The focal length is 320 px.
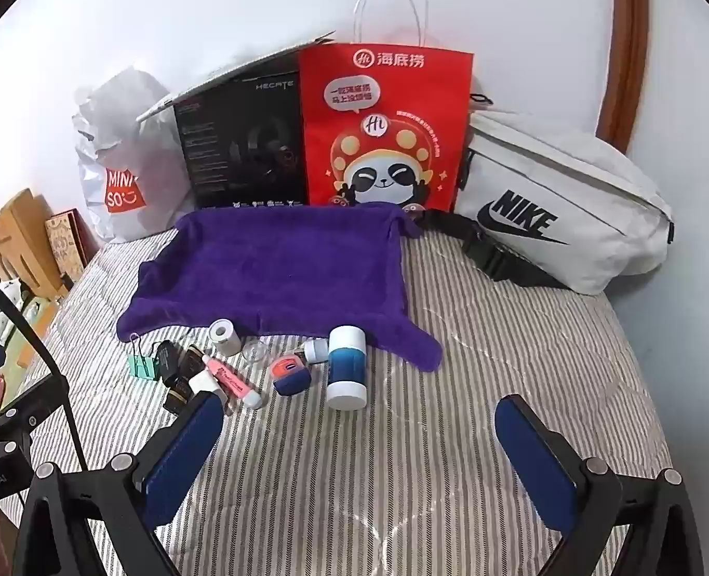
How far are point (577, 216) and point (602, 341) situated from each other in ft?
0.55

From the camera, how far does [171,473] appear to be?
65 millimetres

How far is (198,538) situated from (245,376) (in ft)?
0.57

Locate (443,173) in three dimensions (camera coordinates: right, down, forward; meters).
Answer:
(0.133, -0.174, 0.447)

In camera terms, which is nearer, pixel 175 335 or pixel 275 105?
pixel 175 335

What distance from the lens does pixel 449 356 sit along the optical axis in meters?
0.32

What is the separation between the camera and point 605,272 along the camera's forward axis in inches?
13.54

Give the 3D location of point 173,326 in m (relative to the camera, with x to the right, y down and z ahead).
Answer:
(-0.229, 0.046, 0.355)

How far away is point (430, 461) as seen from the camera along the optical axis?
0.24 meters

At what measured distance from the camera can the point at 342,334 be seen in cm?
30.4

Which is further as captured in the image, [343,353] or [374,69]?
[374,69]

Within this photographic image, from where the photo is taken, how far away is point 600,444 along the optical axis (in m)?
0.23

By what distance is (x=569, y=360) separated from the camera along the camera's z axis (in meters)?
0.31

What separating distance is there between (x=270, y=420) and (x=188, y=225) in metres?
0.35

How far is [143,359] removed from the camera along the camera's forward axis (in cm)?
29.9

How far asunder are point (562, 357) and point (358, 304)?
0.834ft

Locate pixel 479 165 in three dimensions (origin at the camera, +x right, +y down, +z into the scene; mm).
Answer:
(182, -181, 420)

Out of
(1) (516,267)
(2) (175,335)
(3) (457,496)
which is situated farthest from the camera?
(1) (516,267)

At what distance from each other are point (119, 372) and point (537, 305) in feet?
1.77

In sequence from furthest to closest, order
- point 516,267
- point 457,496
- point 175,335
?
1. point 516,267
2. point 175,335
3. point 457,496

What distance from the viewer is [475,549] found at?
0.589ft

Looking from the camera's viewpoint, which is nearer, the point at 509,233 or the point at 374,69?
the point at 374,69

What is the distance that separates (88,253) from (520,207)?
106.1cm
